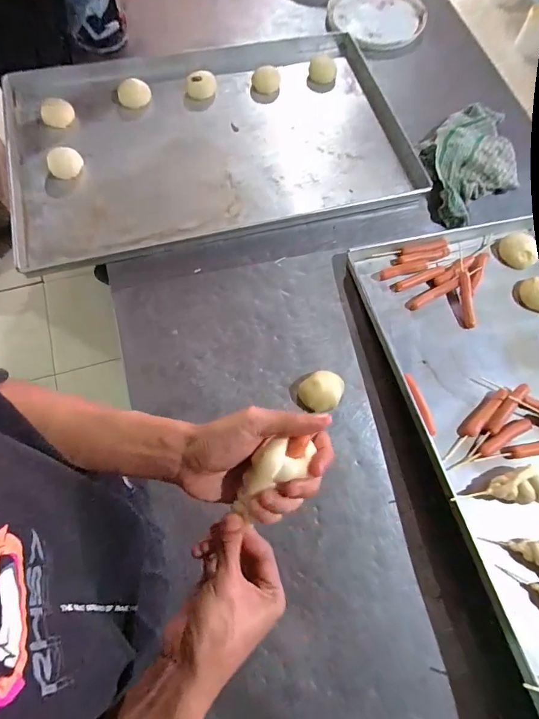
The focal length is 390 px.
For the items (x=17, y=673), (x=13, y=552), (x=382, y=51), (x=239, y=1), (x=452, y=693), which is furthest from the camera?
(x=239, y=1)

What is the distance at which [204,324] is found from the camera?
62.0 centimetres

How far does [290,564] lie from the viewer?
521mm

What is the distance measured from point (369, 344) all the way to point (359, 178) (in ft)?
1.083

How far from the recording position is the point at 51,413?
32.9cm

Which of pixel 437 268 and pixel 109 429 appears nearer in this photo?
pixel 109 429

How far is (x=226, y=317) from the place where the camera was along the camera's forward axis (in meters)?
0.627

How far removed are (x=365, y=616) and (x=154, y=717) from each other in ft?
1.029

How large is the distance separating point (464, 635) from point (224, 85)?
1.015 metres

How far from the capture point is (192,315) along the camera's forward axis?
622 mm

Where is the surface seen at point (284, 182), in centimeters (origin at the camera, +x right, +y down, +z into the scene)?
(2.8, -33.1, 72.4)

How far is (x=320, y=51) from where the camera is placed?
84.8 cm

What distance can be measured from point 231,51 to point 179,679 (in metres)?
1.016

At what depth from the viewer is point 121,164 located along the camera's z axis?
73.2 cm

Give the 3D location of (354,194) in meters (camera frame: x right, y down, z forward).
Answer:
(0.156, -0.305, 0.717)

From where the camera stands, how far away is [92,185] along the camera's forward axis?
705 mm

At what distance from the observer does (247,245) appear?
66.6cm

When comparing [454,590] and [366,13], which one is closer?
[454,590]

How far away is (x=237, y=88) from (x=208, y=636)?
0.911m

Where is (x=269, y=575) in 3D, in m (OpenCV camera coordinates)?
(0.000, 0.183, 0.336)

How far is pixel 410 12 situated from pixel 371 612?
1224 mm

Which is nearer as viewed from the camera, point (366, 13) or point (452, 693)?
point (452, 693)

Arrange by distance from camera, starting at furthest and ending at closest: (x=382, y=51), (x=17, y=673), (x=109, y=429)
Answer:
(x=382, y=51) → (x=109, y=429) → (x=17, y=673)
